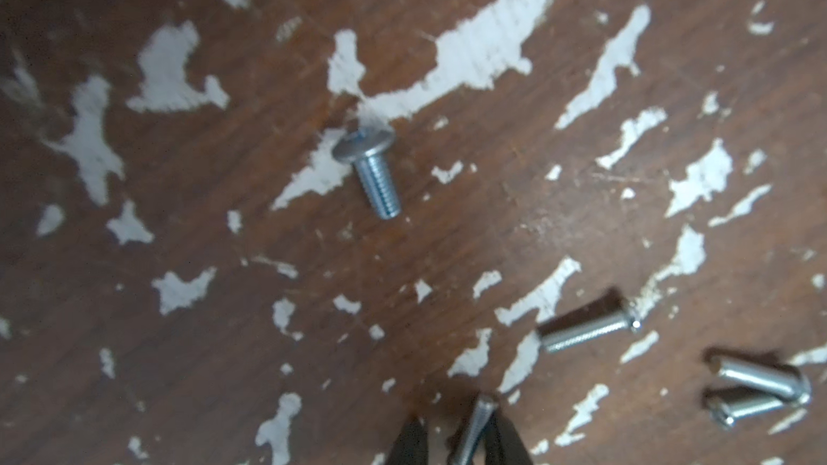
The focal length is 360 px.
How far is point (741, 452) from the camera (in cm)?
10.8
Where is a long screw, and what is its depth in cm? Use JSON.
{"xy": [619, 320], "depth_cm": 8.2}
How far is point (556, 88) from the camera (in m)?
0.068
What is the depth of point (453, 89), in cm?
6.7
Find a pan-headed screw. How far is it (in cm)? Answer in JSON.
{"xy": [782, 382], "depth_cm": 9.0}
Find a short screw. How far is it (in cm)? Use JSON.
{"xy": [460, 459], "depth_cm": 9.2}
